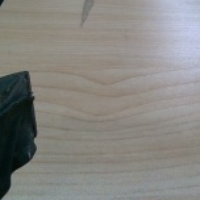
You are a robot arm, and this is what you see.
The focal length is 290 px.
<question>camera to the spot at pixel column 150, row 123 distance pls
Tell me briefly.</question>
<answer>15.2 cm or so.</answer>
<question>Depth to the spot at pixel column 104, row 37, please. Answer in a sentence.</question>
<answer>It's about 20.9 cm away.</answer>
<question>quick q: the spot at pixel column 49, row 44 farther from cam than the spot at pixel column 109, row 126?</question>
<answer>yes</answer>
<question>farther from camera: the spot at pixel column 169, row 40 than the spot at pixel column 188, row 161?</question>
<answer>yes</answer>
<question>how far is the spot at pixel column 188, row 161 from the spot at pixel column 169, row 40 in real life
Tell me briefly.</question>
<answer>Just about 10.1 cm.</answer>
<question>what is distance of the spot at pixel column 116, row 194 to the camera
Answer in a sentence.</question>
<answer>I'd estimate 12.6 cm.</answer>
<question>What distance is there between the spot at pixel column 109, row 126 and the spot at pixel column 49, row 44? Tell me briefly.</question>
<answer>~8.5 cm</answer>
